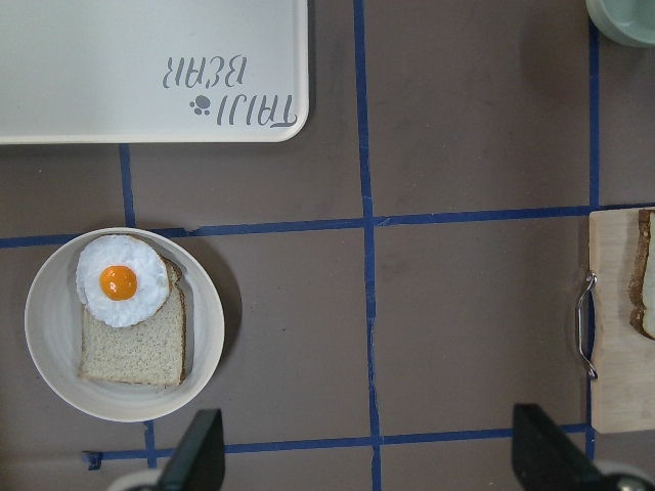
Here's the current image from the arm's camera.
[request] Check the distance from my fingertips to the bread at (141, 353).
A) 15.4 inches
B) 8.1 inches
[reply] A) 15.4 inches
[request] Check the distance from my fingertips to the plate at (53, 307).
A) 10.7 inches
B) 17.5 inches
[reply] B) 17.5 inches
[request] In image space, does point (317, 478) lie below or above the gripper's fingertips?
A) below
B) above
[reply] A) below
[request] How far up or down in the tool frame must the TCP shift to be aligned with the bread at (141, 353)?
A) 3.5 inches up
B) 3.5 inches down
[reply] B) 3.5 inches down
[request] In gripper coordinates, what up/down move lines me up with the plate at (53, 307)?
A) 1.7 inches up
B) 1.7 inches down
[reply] B) 1.7 inches down
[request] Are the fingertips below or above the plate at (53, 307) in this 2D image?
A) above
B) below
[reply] B) below
